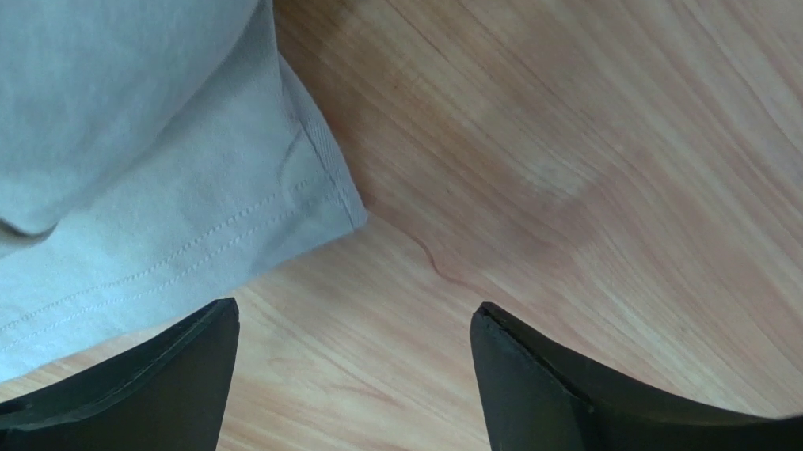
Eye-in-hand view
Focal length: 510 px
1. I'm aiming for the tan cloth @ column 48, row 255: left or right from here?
Left, judging by the image.
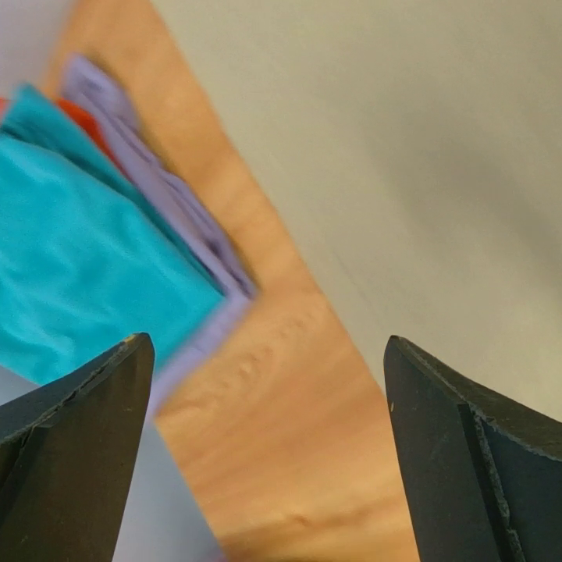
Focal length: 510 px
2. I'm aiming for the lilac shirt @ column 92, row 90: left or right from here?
Left, judging by the image.
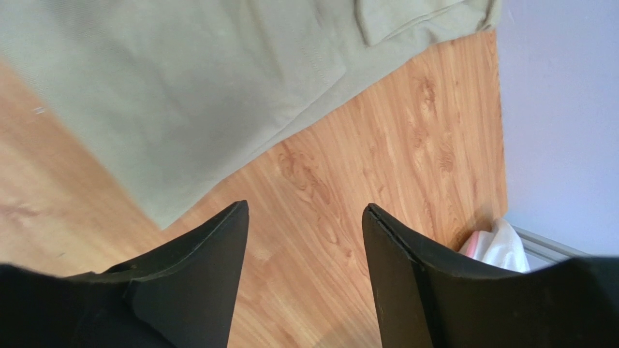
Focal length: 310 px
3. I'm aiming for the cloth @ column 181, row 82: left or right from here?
Left, judging by the image.
